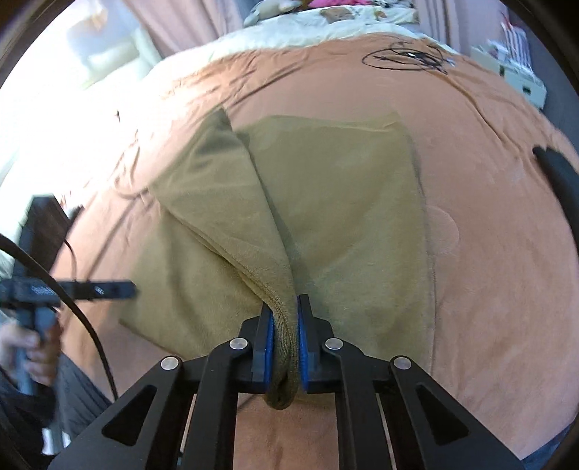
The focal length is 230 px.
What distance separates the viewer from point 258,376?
2.58 inches

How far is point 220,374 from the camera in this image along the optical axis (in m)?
0.060

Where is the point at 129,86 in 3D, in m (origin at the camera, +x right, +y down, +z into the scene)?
(-0.961, -0.916, 0.933)

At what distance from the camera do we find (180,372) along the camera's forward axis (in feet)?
0.199

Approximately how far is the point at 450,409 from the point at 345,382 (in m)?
0.036

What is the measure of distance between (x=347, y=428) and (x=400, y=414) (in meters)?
0.019

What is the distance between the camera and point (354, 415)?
1.76 inches

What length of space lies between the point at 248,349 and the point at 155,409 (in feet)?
0.135

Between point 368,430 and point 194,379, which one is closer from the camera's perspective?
point 368,430

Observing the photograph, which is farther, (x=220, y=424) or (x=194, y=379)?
(x=194, y=379)

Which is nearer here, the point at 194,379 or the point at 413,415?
the point at 413,415

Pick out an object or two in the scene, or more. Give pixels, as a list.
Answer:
- black cable (405, 57)
- bedspread (489, 253)
- garment (325, 216)

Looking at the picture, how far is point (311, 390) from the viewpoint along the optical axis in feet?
0.212

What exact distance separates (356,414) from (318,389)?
2.2 cm

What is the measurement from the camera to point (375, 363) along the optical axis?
7.0 cm

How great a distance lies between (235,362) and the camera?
0.229ft

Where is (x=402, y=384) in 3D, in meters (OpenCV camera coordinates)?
(0.035, 0.046, 0.055)

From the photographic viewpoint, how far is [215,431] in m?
0.038
